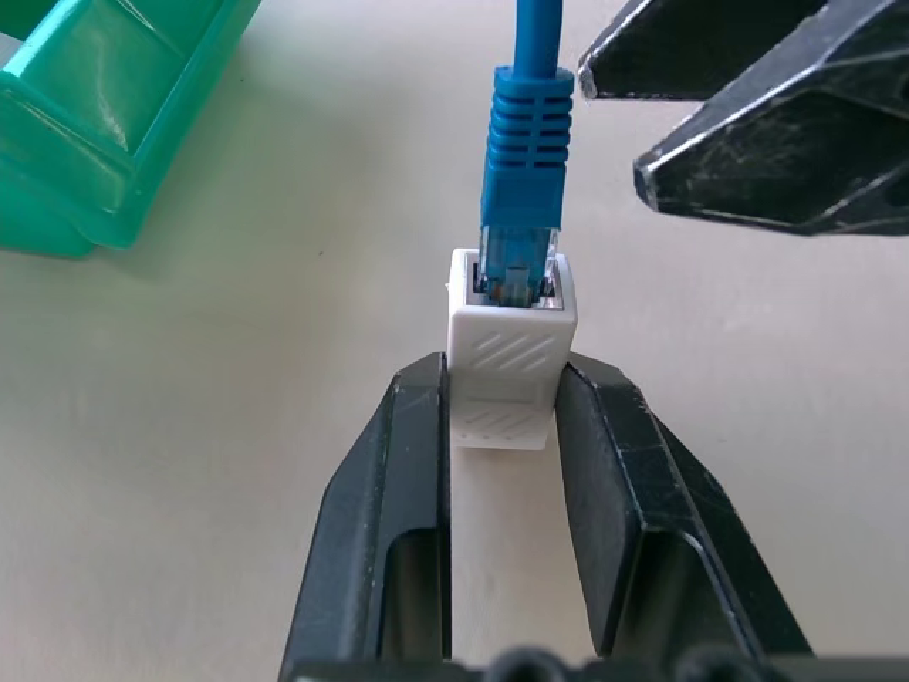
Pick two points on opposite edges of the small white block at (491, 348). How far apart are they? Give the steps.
Physical size ≈ 1.9 cm
Edge pixels: (447, 347), (568, 352)
Size in the image = √((568 - 447)² + (352 - 347)²) = 121 px
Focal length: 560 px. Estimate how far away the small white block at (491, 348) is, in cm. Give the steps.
Depth = focal length · physical size / size in the image = 560 · 1.9 / 121 = 8.8 cm
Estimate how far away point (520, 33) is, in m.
0.070
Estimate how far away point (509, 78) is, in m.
0.072
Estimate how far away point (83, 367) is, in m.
0.118
